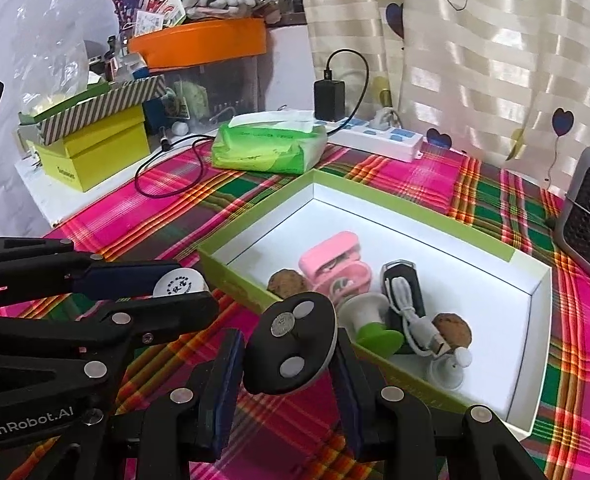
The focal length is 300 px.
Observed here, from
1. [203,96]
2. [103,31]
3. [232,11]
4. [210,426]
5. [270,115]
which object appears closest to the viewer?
[210,426]

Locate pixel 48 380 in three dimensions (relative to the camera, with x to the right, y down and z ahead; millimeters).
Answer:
(-68, 38, 56)

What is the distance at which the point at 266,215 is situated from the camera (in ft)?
0.855

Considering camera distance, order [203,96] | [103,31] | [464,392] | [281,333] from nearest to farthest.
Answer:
[281,333] < [464,392] < [203,96] < [103,31]

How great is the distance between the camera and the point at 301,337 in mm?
104

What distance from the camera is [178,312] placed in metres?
0.114

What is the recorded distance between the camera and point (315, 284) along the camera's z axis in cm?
20.7

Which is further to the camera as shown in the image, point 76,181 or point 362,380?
point 76,181

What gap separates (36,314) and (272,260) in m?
0.232

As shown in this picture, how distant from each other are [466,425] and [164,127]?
0.649 meters

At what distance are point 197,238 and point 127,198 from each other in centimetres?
15.3

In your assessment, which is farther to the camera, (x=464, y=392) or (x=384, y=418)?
(x=464, y=392)

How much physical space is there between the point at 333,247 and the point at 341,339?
121 millimetres

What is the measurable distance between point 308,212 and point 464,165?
28.9 centimetres

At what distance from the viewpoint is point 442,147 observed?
45.5 centimetres

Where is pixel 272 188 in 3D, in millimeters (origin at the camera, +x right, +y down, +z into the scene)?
(-25, -59, 341)

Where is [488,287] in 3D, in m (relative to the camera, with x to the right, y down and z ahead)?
(0.161, 0.036, 0.212)

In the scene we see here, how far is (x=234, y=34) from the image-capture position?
1.415ft

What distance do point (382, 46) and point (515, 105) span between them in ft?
0.741

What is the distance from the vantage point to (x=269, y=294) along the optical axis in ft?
0.565

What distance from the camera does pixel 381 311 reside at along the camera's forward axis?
0.571 feet

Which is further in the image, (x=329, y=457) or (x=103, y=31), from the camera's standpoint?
(x=103, y=31)

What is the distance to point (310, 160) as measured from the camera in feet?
1.134
